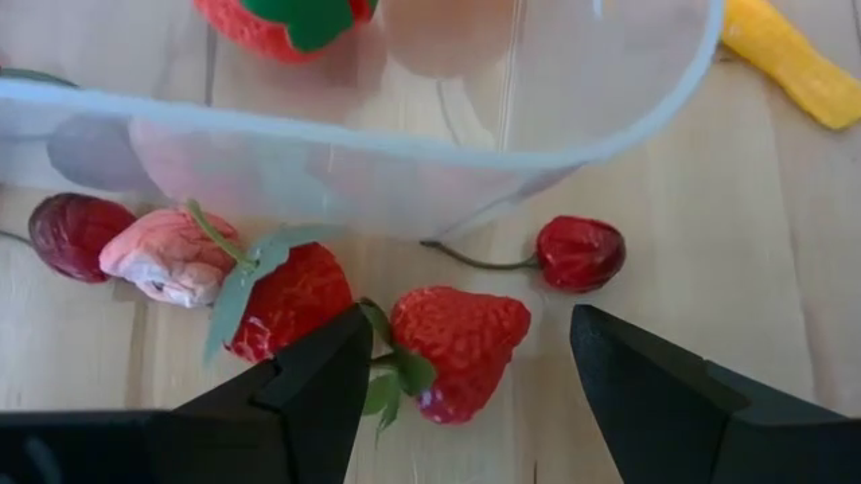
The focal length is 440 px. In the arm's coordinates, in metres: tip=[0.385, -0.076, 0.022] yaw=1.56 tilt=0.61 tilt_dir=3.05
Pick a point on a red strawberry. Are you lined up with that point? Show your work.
Red strawberry: pixel (458, 342)
Spot straight below the gripper: (474, 322)
Gap right in the image ≈ -0.005 m
Gap up in the image ≈ -0.006 m
Image right, in the arm's axes = (cos(yaw), sin(yaw)) = (cos(1.56), sin(1.56)) = (0.011, 1.000)
Image up, in the arm's axes = (-sin(yaw), cos(yaw)) = (-1.000, 0.011)
Move = gap right * image right + gap up * image up = -0.005 * (0.011, 1.000) + (-0.006) * (-1.000, 0.011) = (0.006, -0.005) m
Goal = tip + move = (0.385, -0.076) + (0.006, -0.005) = (0.391, -0.081) m
Length of the move = sqrt(0.006^2 + (-0.005)^2) = 0.008 m
Lined up (within 0.02 m)? 0.008 < 0.02, so yes
